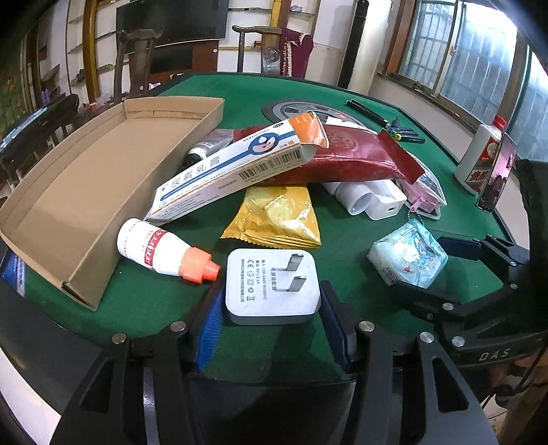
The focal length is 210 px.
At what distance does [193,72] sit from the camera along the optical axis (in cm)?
60.1

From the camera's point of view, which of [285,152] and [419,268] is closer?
[285,152]

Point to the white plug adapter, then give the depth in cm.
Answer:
(272, 285), 10.3 cm

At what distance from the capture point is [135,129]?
0.253 m

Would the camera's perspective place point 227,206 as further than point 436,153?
No

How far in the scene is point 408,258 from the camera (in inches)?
5.28

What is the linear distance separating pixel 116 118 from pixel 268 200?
32.9 cm

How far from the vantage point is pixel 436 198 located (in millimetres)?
181

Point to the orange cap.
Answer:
(196, 265)

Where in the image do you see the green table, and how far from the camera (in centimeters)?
[143, 301], 11.0 centimeters

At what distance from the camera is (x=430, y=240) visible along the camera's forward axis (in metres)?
0.153

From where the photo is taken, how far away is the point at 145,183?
126 millimetres

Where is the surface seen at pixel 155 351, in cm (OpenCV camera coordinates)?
(-4.0, 4.1, 5.4)

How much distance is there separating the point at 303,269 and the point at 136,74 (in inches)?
38.37

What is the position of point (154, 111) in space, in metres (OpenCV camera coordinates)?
(-0.196, -0.196, 0.266)

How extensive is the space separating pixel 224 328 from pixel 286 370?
43mm

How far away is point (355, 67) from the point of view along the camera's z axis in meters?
1.392

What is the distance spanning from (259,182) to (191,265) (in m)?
0.071

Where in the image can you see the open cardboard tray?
[89, 177]

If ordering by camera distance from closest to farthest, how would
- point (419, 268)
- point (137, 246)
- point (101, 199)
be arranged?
point (137, 246) < point (419, 268) < point (101, 199)

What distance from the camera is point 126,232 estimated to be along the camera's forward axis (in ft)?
0.342
